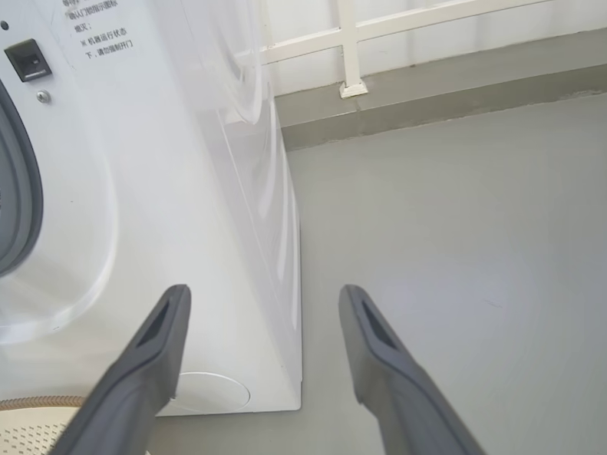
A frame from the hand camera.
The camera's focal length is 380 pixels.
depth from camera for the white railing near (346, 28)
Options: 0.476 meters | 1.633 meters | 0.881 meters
0.881 meters
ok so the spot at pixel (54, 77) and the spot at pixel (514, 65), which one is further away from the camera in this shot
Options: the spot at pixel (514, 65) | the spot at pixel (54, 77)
the spot at pixel (514, 65)
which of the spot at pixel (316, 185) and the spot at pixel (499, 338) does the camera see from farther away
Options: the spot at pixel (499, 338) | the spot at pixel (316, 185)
the spot at pixel (316, 185)
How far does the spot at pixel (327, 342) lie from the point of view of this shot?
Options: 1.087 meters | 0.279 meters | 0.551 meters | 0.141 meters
0.551 meters
